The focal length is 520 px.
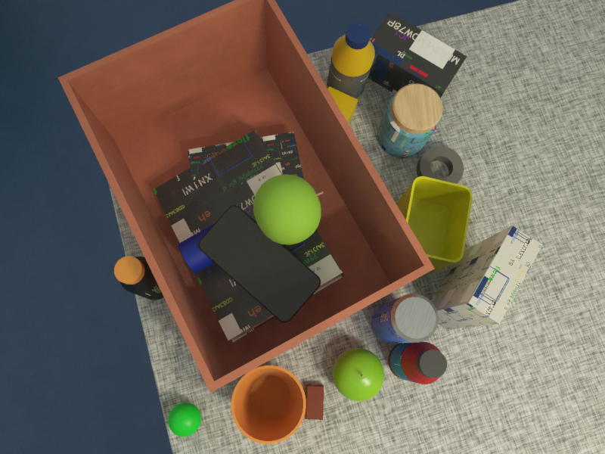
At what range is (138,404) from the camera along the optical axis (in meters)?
1.38

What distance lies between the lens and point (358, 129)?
762 millimetres

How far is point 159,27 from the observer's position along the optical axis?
64.39 inches

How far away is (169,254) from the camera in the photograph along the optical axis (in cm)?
68.0

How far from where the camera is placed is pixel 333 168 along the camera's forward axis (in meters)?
0.70

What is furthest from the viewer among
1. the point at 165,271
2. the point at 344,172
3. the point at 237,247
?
the point at 344,172

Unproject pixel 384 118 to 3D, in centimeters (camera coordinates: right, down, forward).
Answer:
(11.1, -14.6, 70.2)

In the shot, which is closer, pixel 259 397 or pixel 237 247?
pixel 237 247

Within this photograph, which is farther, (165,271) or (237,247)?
(237,247)

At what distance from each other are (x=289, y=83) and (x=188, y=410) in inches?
17.19

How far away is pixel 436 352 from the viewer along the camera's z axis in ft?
1.87

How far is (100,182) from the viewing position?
1514 millimetres

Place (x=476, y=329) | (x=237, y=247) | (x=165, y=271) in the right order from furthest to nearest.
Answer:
1. (x=476, y=329)
2. (x=237, y=247)
3. (x=165, y=271)

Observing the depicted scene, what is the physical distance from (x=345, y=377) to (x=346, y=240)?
0.613 feet

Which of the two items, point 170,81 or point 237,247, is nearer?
point 237,247

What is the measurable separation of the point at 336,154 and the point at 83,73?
1.004 ft

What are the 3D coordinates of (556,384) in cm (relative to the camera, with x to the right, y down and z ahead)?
(33.6, 20.9, 69.1)

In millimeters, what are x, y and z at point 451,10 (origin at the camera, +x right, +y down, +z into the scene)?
(483, -702, 1694)

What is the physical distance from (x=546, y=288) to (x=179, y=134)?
0.56m

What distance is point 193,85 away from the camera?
0.72 metres

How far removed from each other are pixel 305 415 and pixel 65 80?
487mm

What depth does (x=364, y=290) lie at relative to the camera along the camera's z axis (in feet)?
2.31

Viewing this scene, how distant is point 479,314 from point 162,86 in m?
0.48
